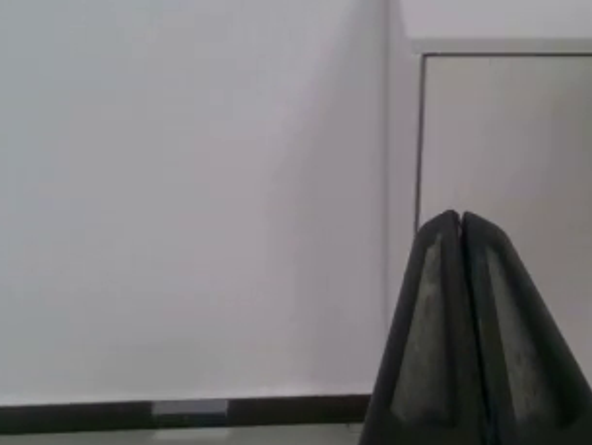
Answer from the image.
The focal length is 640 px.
Roughly how far is the surface at <208, 125> from the door panel seen at <585, 236> in the actual scene? Say it as you would aloud.
Answer:
thirty-eight centimetres
The surface at <39, 253> and the surface at <131, 374>: which of them is farther from the lens?
Answer:
the surface at <131, 374>
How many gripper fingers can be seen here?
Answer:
Two fingers
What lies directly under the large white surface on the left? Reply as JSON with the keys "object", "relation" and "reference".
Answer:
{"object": "dark horizontal strip", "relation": "under", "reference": "large white surface"}
how far away is the door panel seen at <585, 236> from the camera in this shot
Say it as you would aloud.
Answer:
forty-one centimetres
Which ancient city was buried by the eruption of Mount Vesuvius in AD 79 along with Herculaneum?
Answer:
Pompeii was buried by that eruption along with Herculaneum.
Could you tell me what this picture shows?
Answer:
It shows a closed dark gripper at the lower right in front of plain, pale surfaces, with a thin seam outlining a panel on the right and a dark strip along the bottom left.
What's the range from the camera to the surface at <210, 70>? Say it as you would aloud.
Answer:
sixty-one centimetres
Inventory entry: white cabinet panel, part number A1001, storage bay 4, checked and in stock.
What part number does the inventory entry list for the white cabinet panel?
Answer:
The listed part number is A1001.
